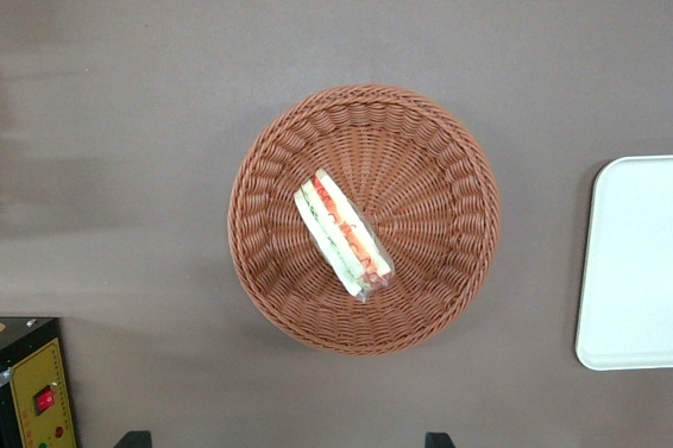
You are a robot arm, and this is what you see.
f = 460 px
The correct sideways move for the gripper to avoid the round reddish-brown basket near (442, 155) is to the left.
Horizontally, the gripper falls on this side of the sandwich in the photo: left
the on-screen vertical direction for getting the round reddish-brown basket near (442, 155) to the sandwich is down
